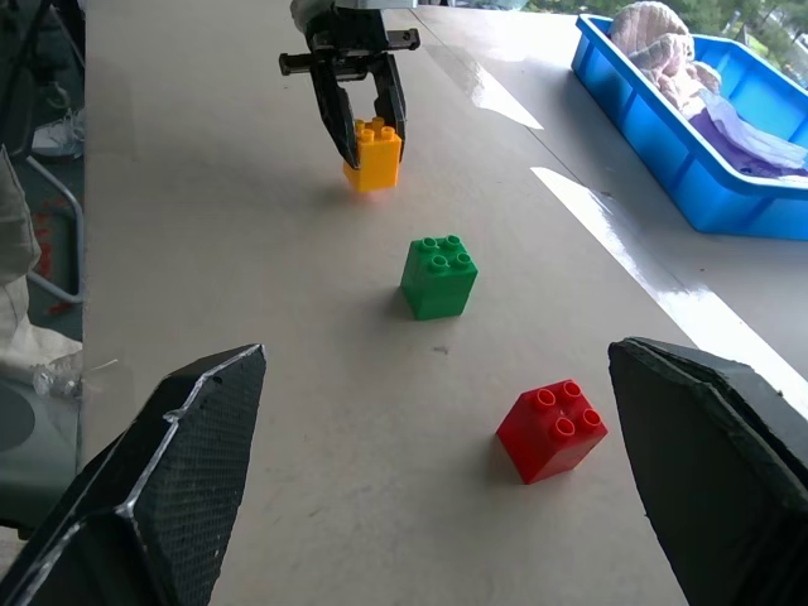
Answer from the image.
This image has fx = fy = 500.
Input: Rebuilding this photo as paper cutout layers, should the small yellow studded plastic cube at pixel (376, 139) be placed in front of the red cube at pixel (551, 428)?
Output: No
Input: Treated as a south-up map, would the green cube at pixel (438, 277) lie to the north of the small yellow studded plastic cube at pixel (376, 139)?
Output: Yes
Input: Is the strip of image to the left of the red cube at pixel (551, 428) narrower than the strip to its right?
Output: No
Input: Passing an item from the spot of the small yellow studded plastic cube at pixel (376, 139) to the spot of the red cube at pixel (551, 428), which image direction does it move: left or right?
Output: Right
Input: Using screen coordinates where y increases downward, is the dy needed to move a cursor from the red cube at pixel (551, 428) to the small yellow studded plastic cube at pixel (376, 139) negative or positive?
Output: Negative
